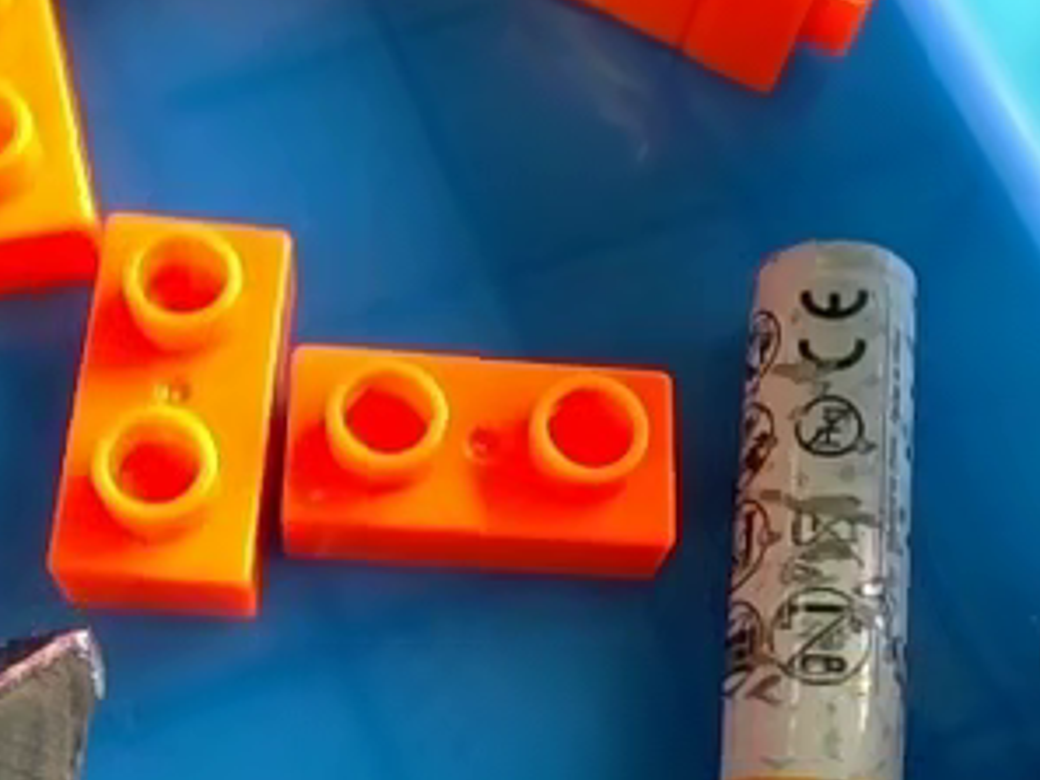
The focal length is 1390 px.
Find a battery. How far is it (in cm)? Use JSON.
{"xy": [817, 561], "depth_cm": 11.7}
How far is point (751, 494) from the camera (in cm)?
12.3
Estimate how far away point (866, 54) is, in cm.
14.7
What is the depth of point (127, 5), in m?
0.143
